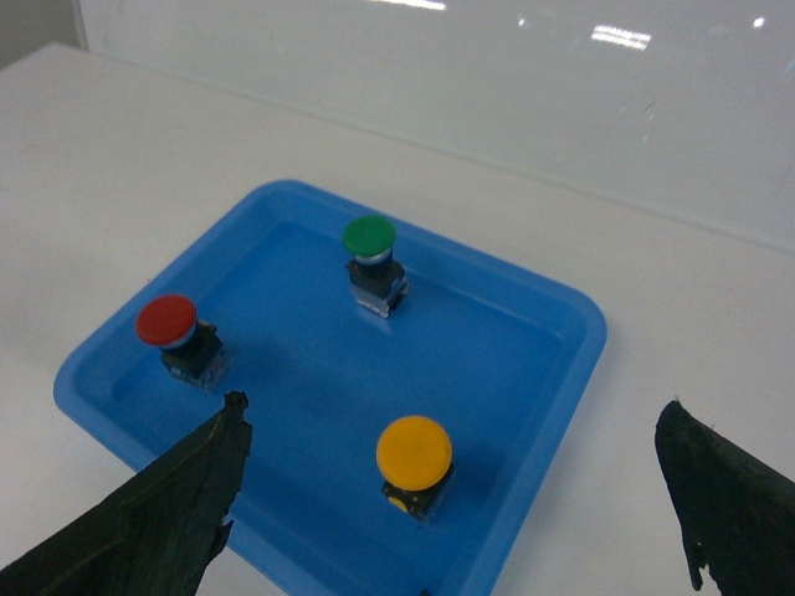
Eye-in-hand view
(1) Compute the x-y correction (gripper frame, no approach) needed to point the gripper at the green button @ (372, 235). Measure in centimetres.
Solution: left: 3.4, down: 5.6
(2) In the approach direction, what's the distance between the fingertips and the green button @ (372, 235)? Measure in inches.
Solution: 9.6
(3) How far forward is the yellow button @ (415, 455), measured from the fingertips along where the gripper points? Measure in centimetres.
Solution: 10.3
